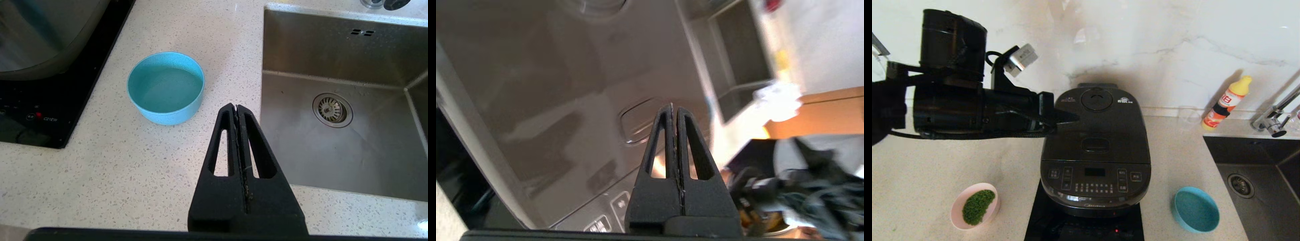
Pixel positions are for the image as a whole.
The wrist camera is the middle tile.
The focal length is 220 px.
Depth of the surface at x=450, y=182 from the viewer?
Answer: approximately 27.3 centimeters
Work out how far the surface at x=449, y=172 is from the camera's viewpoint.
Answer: approximately 27.4 centimeters
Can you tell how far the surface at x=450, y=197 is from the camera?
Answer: approximately 27.1 centimeters
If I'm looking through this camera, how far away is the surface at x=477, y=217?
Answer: approximately 28.1 centimeters
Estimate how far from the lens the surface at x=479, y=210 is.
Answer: approximately 28.3 centimeters
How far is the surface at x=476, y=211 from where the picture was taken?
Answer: approximately 28.1 centimeters
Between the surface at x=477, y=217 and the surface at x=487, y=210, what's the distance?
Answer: approximately 1.2 centimeters
